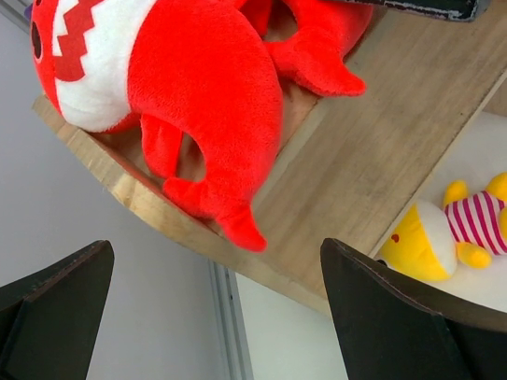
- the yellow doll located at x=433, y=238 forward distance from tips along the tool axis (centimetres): 18.0
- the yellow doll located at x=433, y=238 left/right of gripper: right
